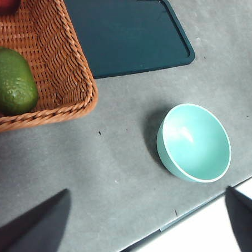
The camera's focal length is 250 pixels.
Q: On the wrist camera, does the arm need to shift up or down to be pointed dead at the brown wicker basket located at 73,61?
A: Up, in the camera frame.
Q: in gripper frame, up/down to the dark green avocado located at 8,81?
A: 30 millimetres up in the tool frame.
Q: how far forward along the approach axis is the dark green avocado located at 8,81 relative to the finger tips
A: 162 millimetres ahead.
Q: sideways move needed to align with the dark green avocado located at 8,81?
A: 147 millimetres left or so.
